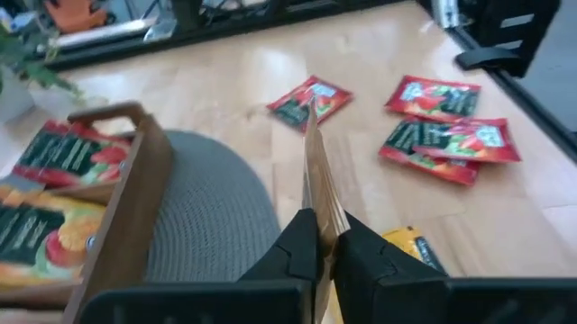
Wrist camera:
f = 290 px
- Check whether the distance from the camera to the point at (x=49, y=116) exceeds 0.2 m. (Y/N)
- Y
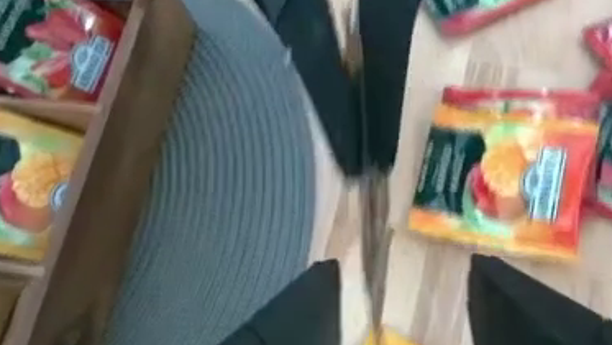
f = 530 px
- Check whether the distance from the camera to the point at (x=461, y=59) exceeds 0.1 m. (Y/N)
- Y
